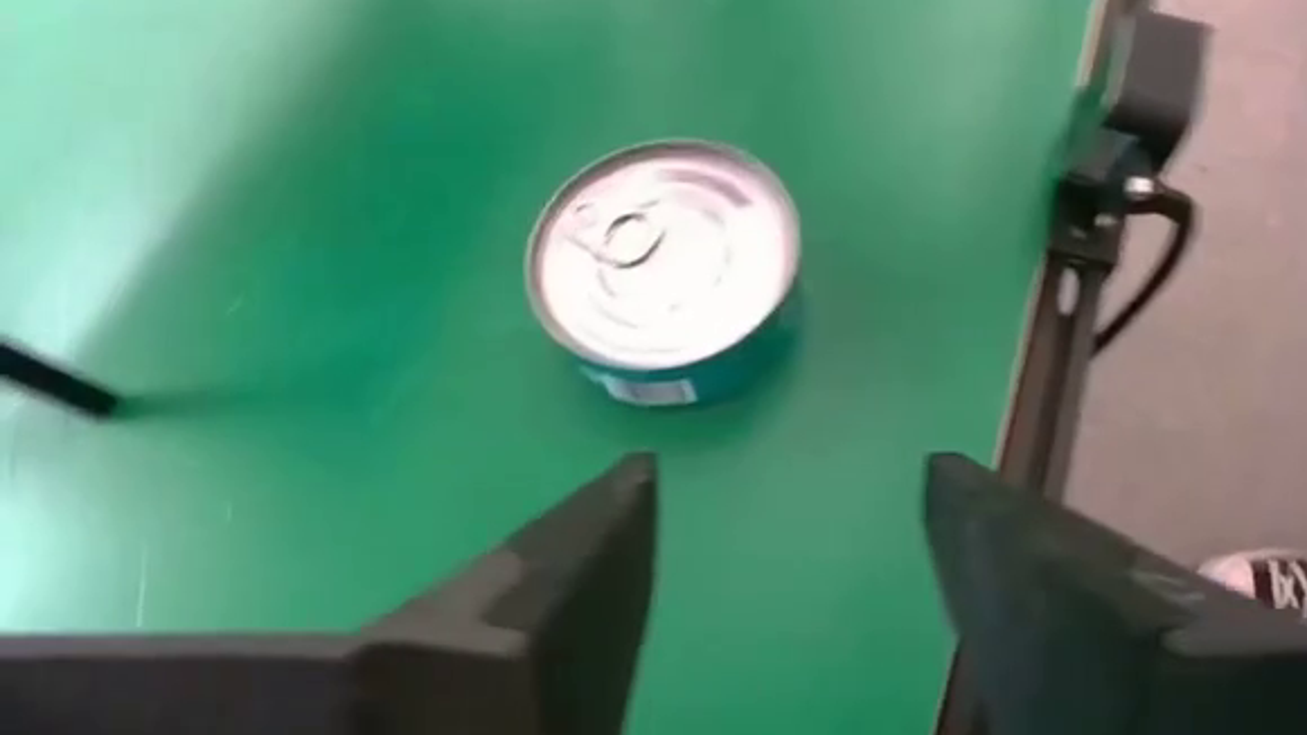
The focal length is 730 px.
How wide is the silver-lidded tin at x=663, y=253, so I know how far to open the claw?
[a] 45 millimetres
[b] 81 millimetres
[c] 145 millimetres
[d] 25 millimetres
[b]
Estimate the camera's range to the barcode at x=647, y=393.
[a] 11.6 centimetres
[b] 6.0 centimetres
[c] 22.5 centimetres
[c]
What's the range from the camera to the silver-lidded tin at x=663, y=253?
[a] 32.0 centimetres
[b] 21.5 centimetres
[b]
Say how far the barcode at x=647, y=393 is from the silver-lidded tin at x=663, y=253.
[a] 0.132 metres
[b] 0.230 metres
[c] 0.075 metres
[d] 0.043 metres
[d]
